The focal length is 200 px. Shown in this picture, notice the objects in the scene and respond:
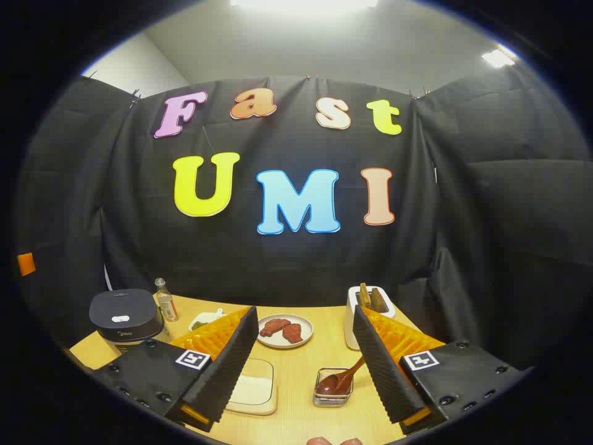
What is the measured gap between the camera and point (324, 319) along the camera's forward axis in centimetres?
65.0

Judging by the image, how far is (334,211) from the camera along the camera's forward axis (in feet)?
2.776

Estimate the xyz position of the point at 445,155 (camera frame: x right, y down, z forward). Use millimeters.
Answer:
(753, -401, 745)

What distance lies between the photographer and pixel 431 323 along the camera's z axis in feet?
2.247

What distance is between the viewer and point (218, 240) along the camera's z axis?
2.648ft

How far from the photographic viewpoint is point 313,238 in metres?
0.842

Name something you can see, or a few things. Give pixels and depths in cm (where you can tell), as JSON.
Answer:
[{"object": "rice cooker", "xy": [124, 315]}, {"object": "small clear container", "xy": [333, 399]}, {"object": "little dish", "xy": [204, 319]}, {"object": "small bottle", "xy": [161, 300], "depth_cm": 54.1}]

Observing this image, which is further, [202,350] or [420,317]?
[420,317]

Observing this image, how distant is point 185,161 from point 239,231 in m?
0.463

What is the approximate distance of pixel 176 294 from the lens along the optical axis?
31.38 inches

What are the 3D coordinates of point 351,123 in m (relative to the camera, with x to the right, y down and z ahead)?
(0.266, -0.569, 0.852)

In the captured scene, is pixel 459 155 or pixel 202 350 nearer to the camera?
pixel 202 350

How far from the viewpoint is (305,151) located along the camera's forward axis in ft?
2.715

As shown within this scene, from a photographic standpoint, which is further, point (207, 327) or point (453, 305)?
point (453, 305)

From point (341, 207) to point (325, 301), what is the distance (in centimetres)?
49.9

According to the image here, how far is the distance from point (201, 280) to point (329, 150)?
35.32 inches

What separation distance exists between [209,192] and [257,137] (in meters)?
0.348

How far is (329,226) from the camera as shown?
0.845m
